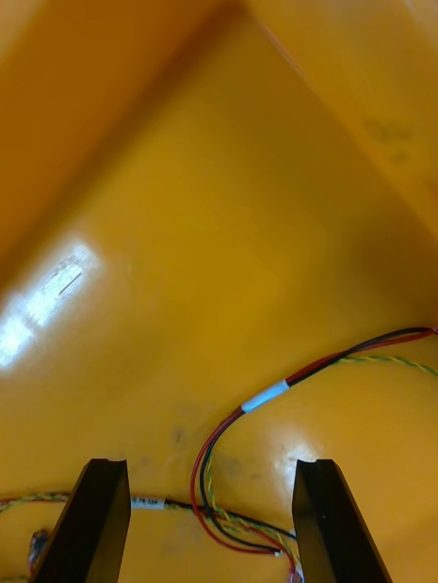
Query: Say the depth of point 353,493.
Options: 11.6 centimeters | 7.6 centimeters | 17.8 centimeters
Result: 17.8 centimeters
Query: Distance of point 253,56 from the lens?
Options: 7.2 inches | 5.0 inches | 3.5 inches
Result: 5.0 inches
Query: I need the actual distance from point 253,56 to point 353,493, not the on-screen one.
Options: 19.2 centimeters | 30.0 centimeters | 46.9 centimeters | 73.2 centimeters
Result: 19.2 centimeters
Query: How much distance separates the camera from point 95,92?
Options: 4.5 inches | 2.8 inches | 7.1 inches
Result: 4.5 inches
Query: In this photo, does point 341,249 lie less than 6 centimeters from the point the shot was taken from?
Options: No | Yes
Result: No
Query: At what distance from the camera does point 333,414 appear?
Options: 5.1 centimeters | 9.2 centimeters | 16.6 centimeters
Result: 16.6 centimeters
